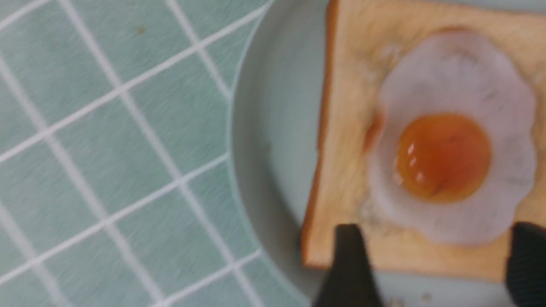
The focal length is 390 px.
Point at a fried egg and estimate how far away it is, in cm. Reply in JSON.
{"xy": [454, 154], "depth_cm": 15.5}
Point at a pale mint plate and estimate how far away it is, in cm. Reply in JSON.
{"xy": [274, 122], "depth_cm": 18.5}
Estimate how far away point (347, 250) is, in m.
0.097
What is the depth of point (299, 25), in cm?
18.0
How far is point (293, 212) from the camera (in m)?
0.186
